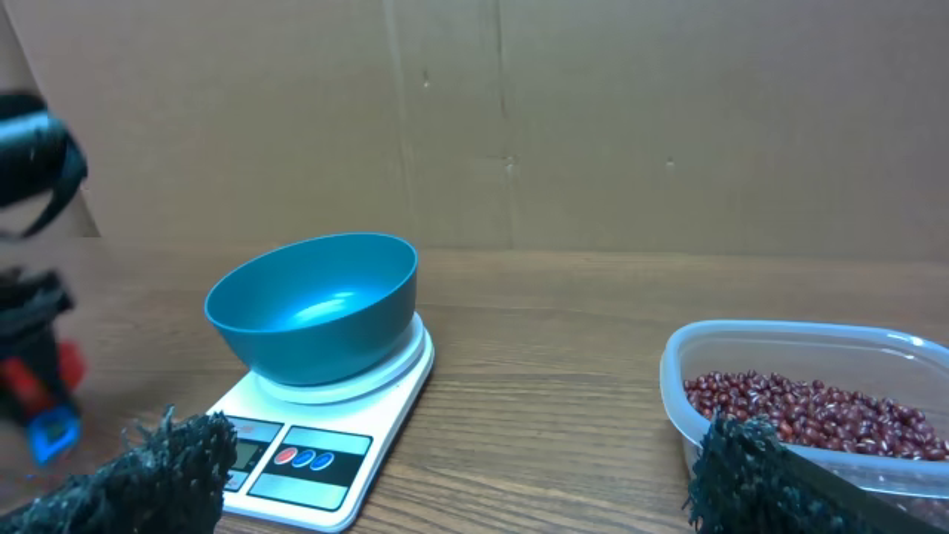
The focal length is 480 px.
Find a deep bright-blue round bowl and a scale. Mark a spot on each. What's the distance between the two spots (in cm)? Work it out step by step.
Deep bright-blue round bowl: pixel (312, 309), depth ≈ 45.4 cm
Scale: pixel (318, 432), depth ≈ 33.9 cm
Offset across the image ≈ 8.7 cm
Depth offset = 45.4 − 33.9 = 11.5 cm
Distance = √(offset across the image² + depth offset²) = √(8.7² + 11.5²) = 14.4 cm
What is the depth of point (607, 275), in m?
0.56
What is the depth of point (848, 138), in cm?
49.0
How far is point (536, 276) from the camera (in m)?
0.57
